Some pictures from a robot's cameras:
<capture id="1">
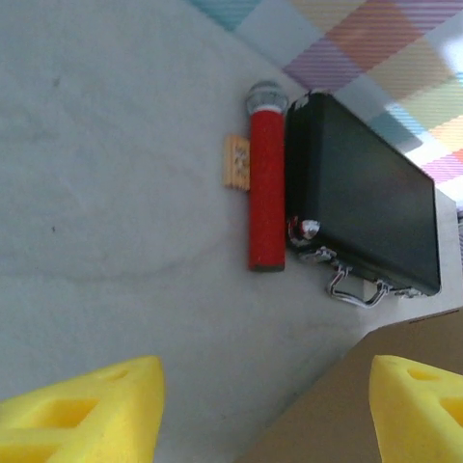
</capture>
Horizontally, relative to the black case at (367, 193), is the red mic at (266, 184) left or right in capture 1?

left

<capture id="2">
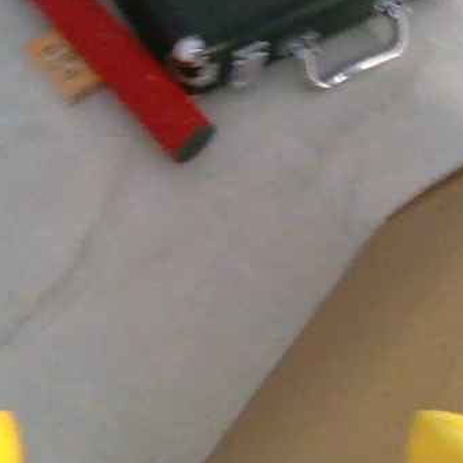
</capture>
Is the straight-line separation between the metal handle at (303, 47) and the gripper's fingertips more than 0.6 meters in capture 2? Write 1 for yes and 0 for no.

0

